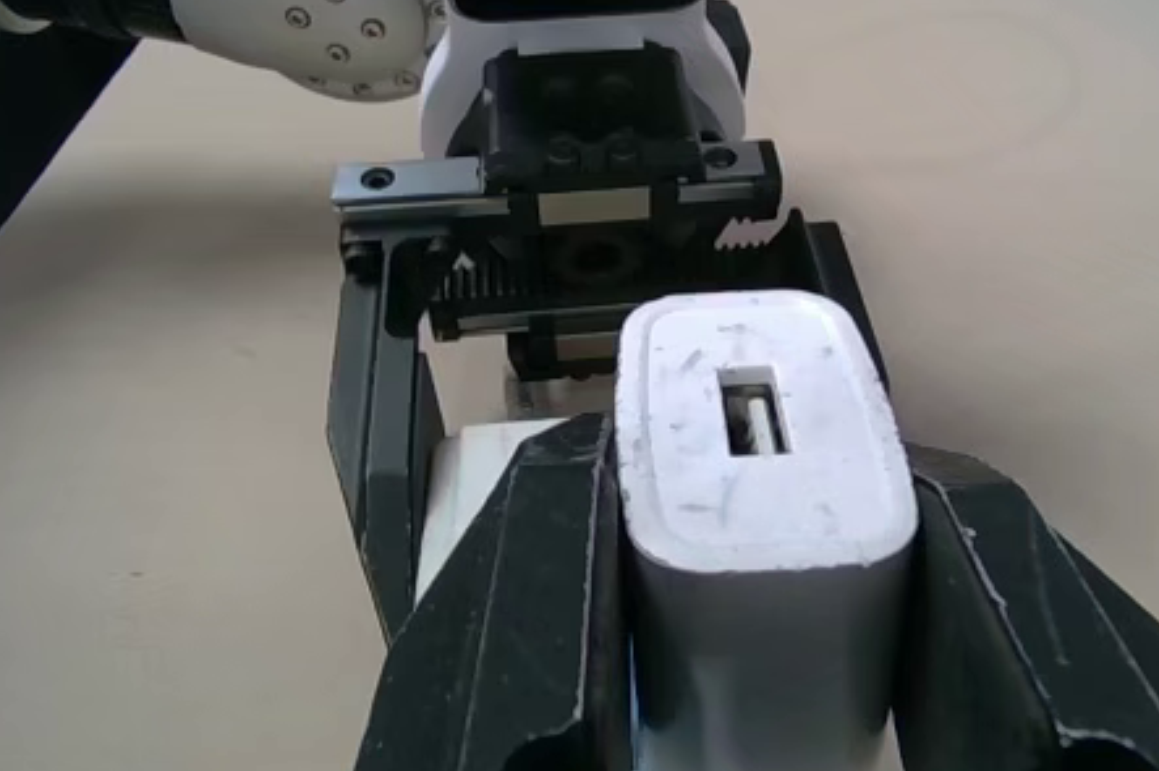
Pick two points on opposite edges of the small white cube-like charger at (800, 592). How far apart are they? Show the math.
Physical size ~ 2.0 cm
Endpoints: (635, 604), (904, 586)
Size in the image = sqrt((904 - 635)**2 + (604 - 586)**2) = 270 px
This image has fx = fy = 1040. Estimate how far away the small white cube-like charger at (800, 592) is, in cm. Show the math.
Depth = focal length * physical size / size in the image = 1040 * 2.0 / 270 = 7.7 cm
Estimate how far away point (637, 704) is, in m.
0.085
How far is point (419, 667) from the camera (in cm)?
6.3
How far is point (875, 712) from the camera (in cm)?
8.3
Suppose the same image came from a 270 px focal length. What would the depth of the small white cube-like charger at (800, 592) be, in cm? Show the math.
Depth = focal length * physical size / size in the image = 270 * 2.0 / 270 = 2.0 cm
